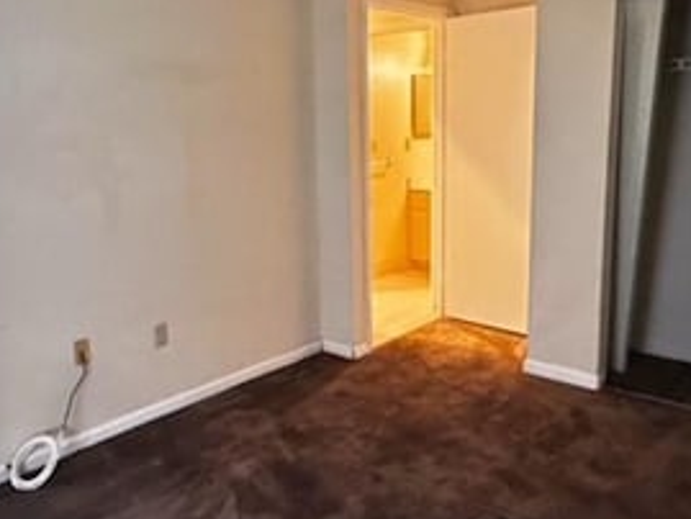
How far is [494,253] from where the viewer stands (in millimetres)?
4315

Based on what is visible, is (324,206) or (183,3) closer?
(183,3)

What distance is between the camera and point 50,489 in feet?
8.80

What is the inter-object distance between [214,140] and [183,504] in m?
1.70

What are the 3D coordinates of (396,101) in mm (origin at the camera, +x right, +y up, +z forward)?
(436, 1361, 5765)

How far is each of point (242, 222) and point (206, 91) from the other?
0.69m

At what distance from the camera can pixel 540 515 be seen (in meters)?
2.47

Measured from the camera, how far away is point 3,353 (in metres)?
2.69

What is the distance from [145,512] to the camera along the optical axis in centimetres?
253

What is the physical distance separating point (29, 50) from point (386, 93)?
11.6 ft

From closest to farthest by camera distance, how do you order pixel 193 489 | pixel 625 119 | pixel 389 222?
pixel 193 489 → pixel 625 119 → pixel 389 222

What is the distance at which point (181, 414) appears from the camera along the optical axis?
3309mm

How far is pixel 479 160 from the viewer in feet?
13.9

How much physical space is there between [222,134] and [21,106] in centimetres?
99

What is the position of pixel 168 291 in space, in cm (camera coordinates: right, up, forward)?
(-85, -15, 325)

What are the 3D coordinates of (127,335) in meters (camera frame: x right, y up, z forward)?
(-1.00, -0.34, 3.11)

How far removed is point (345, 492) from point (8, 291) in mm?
1532

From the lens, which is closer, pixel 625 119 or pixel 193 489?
pixel 193 489

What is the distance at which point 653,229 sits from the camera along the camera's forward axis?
3.80 m

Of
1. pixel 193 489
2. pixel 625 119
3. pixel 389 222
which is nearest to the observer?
pixel 193 489

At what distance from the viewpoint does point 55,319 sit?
2839 millimetres

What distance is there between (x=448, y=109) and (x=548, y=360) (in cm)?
168

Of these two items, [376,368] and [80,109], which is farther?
[376,368]
